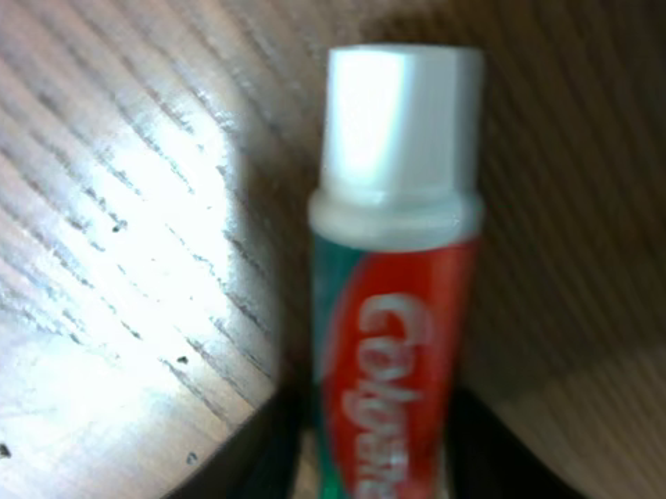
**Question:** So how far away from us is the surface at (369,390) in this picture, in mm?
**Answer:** 72 mm or so.

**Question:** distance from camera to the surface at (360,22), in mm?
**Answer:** It's roughly 65 mm from the lens.

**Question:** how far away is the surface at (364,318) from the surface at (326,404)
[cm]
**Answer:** Just about 2.0 cm.

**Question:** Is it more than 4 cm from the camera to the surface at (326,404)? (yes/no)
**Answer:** yes

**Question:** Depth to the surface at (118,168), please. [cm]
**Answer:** About 7.5 cm from the camera.

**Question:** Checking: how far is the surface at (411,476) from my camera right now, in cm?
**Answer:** I'd estimate 7.8 cm.

